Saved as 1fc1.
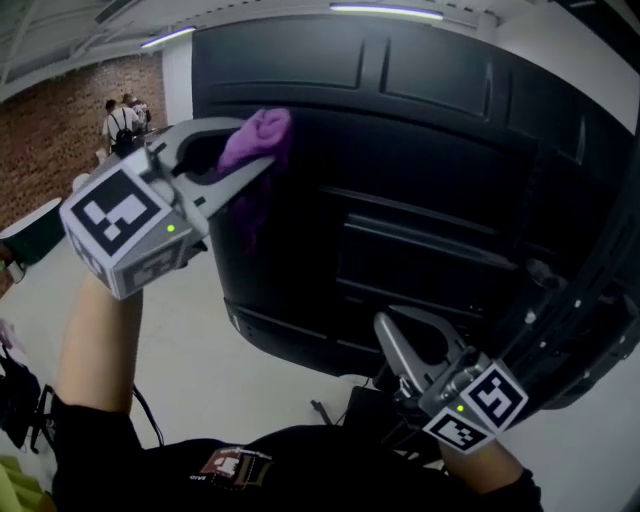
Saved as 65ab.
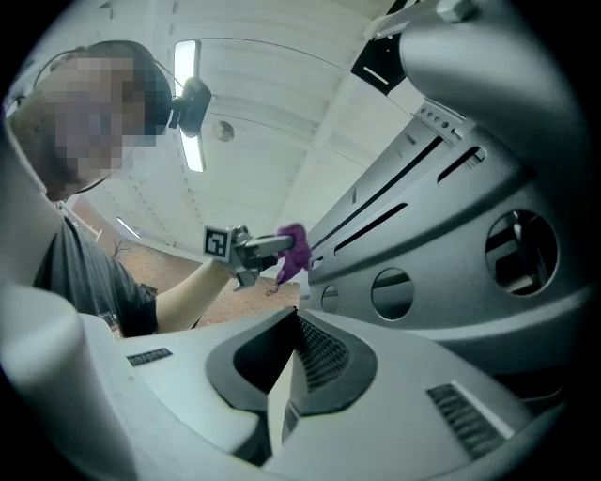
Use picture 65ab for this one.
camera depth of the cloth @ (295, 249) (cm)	31
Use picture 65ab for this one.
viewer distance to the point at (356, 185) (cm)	31
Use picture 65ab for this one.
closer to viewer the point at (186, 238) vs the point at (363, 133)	point at (363, 133)
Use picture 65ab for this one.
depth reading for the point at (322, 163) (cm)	142
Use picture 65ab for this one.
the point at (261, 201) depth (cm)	201
